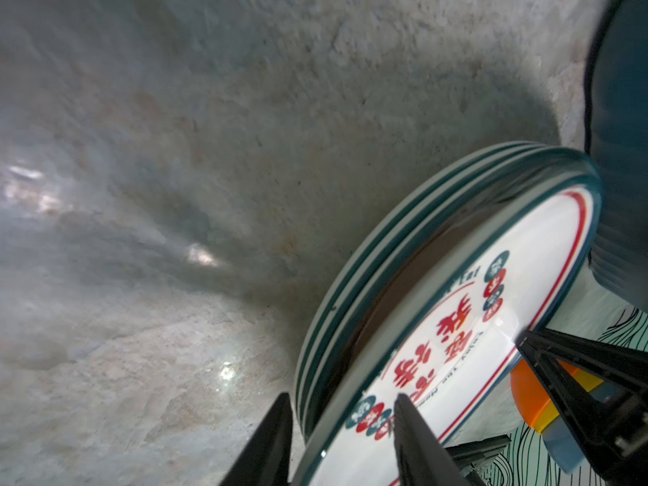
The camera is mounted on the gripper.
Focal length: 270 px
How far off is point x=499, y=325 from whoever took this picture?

17.7 centimeters

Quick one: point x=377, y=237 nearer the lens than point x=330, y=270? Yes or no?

Yes

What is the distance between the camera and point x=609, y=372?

14.5 centimeters

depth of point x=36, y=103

6.6 centimeters

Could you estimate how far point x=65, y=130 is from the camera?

7.0 centimeters

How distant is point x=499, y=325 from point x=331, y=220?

14.7 centimeters

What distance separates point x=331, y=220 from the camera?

11.4 centimeters

